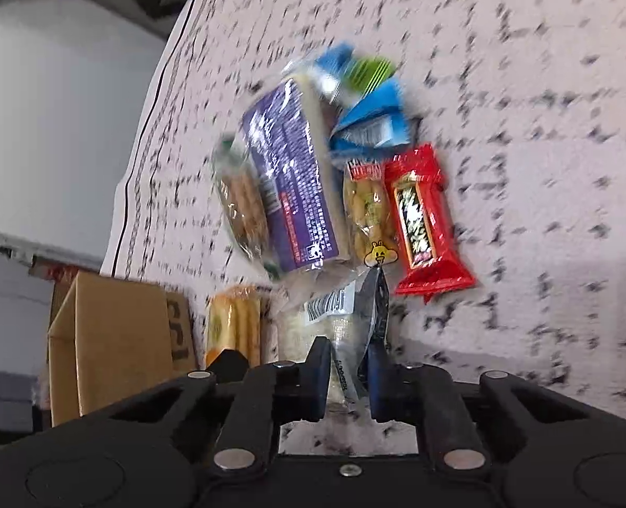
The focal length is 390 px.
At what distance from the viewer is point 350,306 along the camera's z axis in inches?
5.52

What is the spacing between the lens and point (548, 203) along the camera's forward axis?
5.21 inches

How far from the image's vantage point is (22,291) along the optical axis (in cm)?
190.4

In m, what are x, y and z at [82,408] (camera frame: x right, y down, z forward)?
(-0.145, 0.094, 0.199)

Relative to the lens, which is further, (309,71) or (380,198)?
(309,71)

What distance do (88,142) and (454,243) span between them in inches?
54.90

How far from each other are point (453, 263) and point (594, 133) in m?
0.081

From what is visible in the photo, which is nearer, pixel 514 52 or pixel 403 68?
pixel 514 52

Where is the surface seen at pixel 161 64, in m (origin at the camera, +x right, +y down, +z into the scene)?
(-0.213, -0.257, 0.466)

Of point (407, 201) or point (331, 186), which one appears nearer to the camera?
point (407, 201)

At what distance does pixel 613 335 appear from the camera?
107mm

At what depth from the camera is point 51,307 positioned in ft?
6.731

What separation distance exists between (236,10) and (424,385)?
41.7 centimetres

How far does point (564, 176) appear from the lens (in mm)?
129

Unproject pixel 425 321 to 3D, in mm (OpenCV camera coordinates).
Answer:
(48, 29, 162)

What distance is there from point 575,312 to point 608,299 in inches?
0.55

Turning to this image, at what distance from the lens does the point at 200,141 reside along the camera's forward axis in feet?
1.117

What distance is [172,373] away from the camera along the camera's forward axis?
0.840 feet

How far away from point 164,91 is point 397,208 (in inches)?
15.47

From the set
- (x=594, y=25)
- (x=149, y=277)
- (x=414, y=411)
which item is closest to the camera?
(x=414, y=411)

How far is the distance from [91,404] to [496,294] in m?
0.234

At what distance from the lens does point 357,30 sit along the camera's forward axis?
0.764 ft

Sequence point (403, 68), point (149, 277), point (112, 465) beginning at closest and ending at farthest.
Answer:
point (112, 465)
point (403, 68)
point (149, 277)
